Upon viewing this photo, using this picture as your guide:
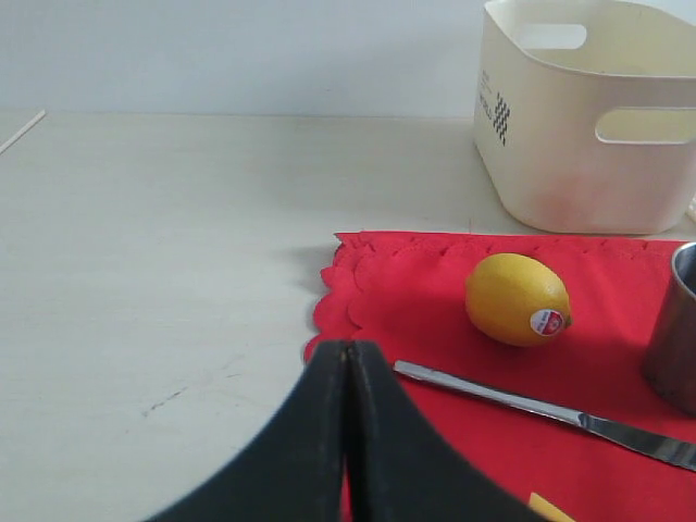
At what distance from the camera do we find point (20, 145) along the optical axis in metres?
0.617

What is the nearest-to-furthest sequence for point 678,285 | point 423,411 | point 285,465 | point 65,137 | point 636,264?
point 285,465 → point 678,285 → point 423,411 → point 636,264 → point 65,137

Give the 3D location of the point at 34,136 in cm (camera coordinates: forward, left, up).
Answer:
(63.7, 36.7, 11.8)

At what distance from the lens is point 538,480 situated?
277mm

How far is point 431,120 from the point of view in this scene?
674 mm

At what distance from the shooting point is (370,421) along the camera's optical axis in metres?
0.083

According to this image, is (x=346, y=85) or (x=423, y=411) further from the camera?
(x=346, y=85)

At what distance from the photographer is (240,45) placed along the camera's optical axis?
2.112 ft

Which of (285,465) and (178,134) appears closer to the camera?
(285,465)

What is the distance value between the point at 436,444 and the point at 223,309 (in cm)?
33.4

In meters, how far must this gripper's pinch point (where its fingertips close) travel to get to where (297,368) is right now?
0.247

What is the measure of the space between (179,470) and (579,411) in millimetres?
224

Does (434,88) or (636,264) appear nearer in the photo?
(636,264)

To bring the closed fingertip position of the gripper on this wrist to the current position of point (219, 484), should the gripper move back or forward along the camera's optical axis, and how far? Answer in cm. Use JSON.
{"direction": "back", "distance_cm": 5.5}

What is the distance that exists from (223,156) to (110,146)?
0.134 meters

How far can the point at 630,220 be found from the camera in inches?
17.89

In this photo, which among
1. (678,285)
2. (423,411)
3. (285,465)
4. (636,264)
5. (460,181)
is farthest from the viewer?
(460,181)

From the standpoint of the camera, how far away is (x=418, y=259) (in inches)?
17.01

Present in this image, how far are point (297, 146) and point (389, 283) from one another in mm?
268

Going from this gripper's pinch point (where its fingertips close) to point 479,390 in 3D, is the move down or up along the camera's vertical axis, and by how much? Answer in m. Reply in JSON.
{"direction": "down", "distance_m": 0.059}

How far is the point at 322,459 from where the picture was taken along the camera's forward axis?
0.072 meters

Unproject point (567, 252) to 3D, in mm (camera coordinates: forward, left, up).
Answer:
(441, -181, -13)

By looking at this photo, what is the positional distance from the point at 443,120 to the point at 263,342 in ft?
1.369

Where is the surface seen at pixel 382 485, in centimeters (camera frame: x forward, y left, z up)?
(6.6, -0.4, -3.0)

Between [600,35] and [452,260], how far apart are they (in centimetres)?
34.5

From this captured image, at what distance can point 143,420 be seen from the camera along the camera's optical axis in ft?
1.043

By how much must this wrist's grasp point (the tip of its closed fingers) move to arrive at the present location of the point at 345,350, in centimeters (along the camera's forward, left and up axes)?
(-1.1, 0.2, 0.9)
